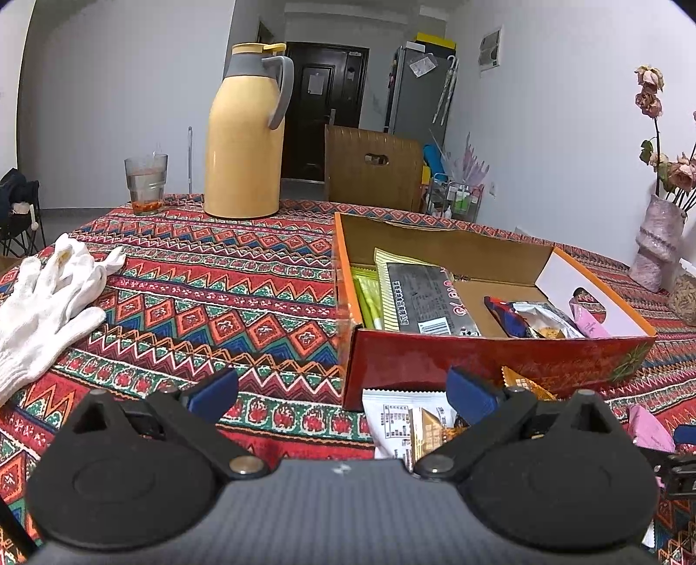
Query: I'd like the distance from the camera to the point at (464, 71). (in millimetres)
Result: 2176
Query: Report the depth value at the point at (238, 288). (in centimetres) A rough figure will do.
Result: 33
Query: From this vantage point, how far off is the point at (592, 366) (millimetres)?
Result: 209
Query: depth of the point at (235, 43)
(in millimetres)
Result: 2053
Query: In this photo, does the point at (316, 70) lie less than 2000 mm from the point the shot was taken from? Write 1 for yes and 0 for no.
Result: 0
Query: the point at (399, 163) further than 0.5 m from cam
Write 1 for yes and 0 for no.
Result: 1
